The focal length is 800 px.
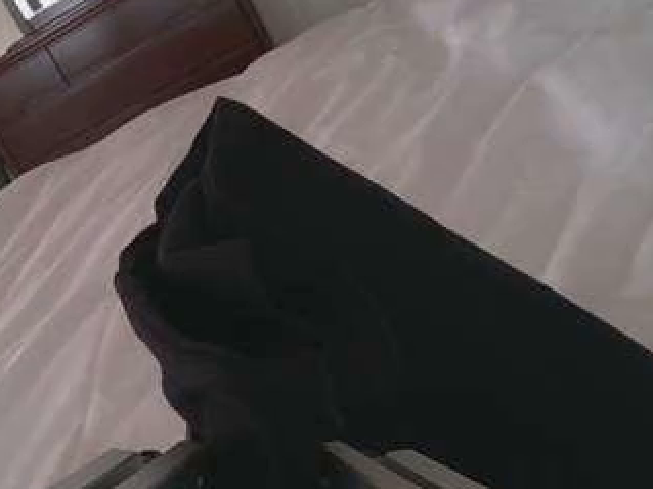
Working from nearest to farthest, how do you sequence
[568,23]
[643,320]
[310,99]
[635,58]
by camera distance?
[643,320], [635,58], [568,23], [310,99]

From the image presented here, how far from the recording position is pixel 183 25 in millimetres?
2916

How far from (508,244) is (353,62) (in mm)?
634

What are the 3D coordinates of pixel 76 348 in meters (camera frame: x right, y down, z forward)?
(-0.199, 0.084, 0.621)

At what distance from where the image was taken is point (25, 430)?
549mm

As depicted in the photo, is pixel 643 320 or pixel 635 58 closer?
pixel 643 320

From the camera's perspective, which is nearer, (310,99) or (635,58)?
(635,58)

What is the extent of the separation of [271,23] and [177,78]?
63.0 centimetres

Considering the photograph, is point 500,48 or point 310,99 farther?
point 310,99

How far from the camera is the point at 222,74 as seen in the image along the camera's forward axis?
2.994m

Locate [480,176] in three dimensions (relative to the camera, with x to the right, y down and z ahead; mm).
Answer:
(107, -48, 590)

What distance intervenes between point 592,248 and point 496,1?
1.813ft

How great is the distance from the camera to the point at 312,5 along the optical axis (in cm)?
341.1

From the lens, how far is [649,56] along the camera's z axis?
2.048 feet

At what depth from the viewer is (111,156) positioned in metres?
1.291

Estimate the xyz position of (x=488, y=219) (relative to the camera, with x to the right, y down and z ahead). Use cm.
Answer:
(10.2, -1.6, 53.9)

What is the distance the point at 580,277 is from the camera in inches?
17.49

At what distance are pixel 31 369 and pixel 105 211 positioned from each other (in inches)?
15.02

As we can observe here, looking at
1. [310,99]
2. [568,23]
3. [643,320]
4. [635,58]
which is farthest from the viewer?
[310,99]

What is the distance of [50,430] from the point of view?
53.2 centimetres

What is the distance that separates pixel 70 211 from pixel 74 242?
6.98 inches

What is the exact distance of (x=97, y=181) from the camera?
1175mm

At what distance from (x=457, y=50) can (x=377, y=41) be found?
258mm
